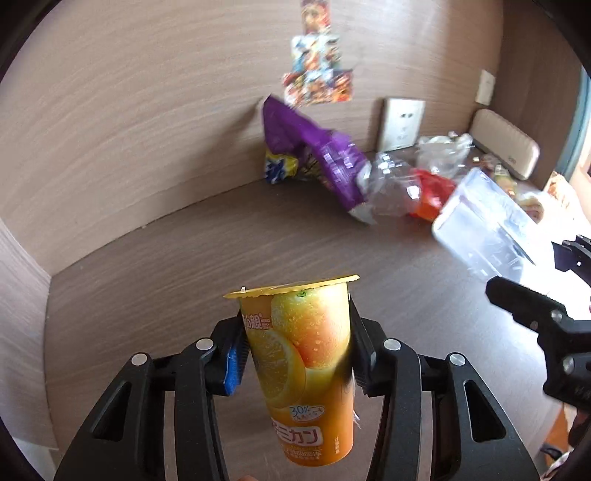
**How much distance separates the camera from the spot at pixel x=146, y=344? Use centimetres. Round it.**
14 centimetres

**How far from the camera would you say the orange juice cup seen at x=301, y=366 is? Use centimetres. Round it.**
7 centimetres

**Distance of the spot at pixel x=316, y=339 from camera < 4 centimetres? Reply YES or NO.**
NO

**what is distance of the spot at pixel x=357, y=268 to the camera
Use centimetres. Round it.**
18 centimetres

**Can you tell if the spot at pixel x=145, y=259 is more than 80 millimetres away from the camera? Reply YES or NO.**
YES

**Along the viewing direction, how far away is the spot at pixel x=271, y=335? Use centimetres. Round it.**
8 centimetres

